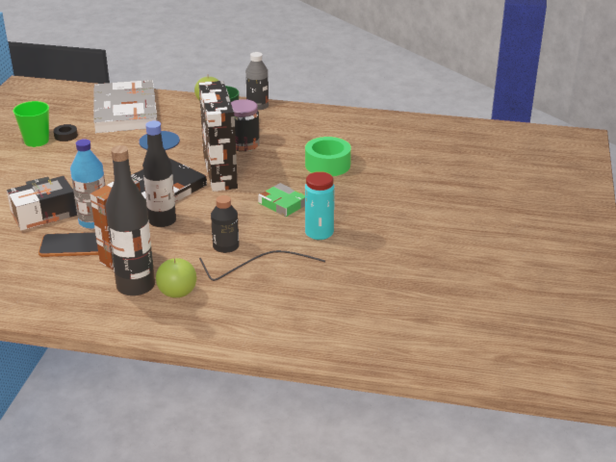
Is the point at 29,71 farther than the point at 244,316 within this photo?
Yes

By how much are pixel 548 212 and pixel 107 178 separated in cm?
100.3

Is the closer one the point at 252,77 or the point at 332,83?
the point at 252,77

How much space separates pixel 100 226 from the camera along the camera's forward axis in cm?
190.3

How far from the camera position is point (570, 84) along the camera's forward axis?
4419 millimetres

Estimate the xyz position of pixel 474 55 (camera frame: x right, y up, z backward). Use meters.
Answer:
(0.829, 0.878, -4.844)

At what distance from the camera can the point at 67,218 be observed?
2.105 meters

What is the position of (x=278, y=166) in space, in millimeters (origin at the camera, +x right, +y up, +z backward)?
(-69, 151, -2293)

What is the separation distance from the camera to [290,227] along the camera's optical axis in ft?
6.808

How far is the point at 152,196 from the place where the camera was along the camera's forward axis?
2.036 m

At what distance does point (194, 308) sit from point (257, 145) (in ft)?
2.089

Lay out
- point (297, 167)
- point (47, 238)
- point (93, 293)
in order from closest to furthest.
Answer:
point (93, 293) < point (47, 238) < point (297, 167)

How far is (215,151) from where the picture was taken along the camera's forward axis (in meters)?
2.145

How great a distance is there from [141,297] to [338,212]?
1.624ft

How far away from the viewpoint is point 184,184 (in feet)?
7.139

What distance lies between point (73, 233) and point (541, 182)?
3.464ft

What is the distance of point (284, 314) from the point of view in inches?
71.92
